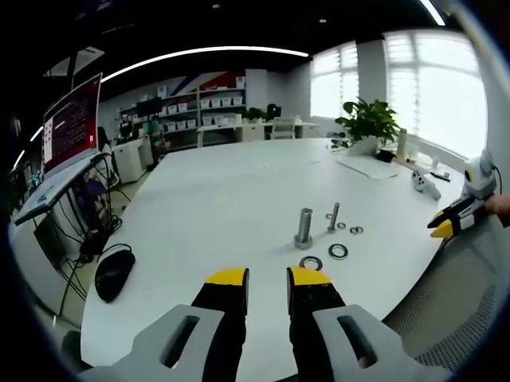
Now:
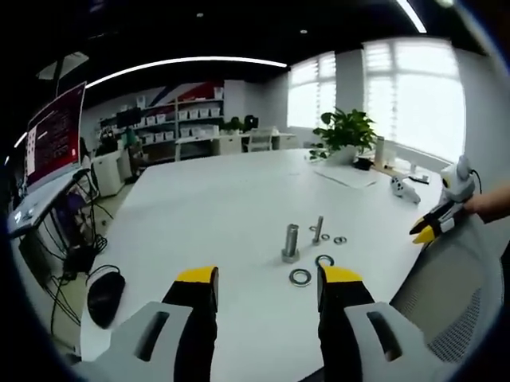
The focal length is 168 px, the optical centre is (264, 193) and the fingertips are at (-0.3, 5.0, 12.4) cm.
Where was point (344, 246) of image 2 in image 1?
[360, 236]
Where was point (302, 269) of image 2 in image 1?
[314, 256]
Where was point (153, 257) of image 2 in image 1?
[167, 238]
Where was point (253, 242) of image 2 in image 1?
[266, 227]
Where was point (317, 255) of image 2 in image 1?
[331, 243]
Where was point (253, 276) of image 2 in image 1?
[263, 261]
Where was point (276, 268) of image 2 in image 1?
[287, 254]
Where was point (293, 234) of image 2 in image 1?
[307, 219]
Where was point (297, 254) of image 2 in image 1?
[310, 240]
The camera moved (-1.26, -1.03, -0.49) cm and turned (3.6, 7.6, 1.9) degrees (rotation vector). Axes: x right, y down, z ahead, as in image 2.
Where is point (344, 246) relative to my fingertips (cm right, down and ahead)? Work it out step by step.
Match in image 1: (360, 236)
Lens distortion: too large to triangulate
Depth ~ 30.3 cm
Right of the camera ~ 16.3 cm
Down from the camera ~ 10.7 cm
Offset = (right, down, depth) - fingertips = (16.3, 10.7, 30.3) - (-0.3, 5.0, 12.4) = (16.6, 5.7, 17.9) cm
If I closed now, would that point be between the fingertips? no
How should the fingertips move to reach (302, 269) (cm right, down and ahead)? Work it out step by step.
Match in image 1: (314, 256)
Lens distortion: small
With the camera's turn undone = (314, 256) rotated by (-3.6, -7.6, -1.9) degrees = (294, 265)
Disparity in x = 294 - 302 = -8 px, too small to triangulate
Depth ~ 25.7 cm
Right of the camera ~ 6.4 cm
Down from the camera ~ 12.6 cm
Offset = (right, down, depth) - fingertips = (6.4, 12.6, 25.7) - (-0.3, 5.0, 12.4) = (6.7, 7.6, 13.3) cm
If I closed now, would that point be between the fingertips? no
